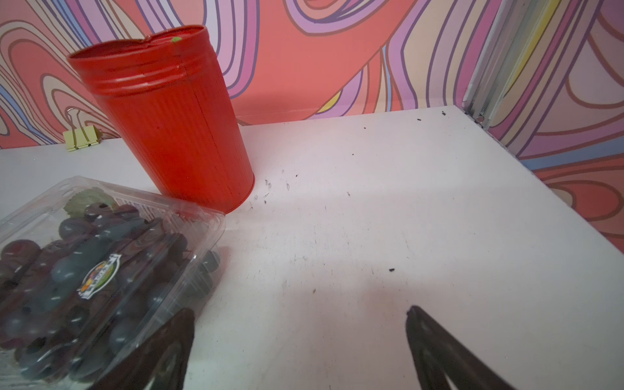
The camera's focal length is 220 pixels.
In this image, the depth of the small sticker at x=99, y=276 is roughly 5.2 inches.
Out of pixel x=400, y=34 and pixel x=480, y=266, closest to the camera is pixel x=480, y=266.
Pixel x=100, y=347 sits 4.5 inches from the camera.
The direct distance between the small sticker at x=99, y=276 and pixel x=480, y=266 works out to 10.7 inches.
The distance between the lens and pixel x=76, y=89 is 16.1 inches.
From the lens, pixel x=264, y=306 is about 6.9 inches away.
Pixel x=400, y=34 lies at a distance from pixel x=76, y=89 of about 22.9 inches.
